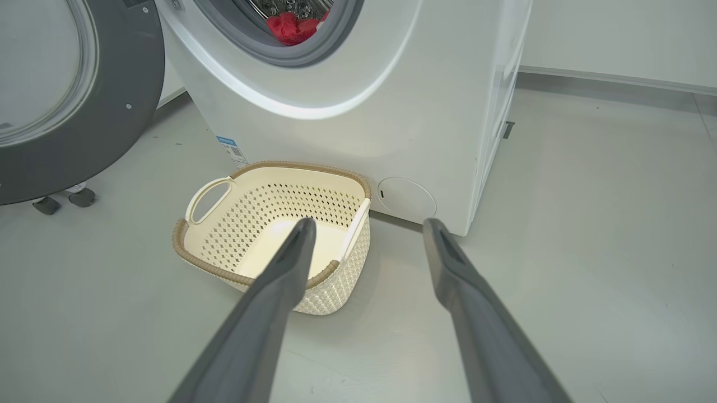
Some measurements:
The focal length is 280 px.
Pixel (496, 66) is how far from the camera in cm? A rough figure will do. Return JSON.
Answer:
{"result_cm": 29}
Pixel (109, 294) is how far from the camera in cm? A rough figure will do. Return JSON.
Answer:
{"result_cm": 55}
Pixel (122, 282) is how far from the camera in cm? A rough figure will do. Return JSON.
Answer:
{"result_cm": 57}
Pixel (638, 274) is how far from the camera in cm? A rough figure will do. Return JSON.
Answer:
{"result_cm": 41}
Pixel (178, 233) is how far from the camera in cm? A rough figure will do. Return JSON.
Answer:
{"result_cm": 41}
Pixel (161, 232) is how far from the camera in cm? A rough figure will do. Return JSON.
Answer:
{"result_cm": 67}
Let me know the depth of pixel (55, 359). [cm] A rough figure will do. Return JSON.
Answer:
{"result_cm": 47}
What's the spatial distance between pixel (109, 294) and pixel (161, 232) in cm? A rough figure will do. Return JSON.
Answer:
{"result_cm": 17}
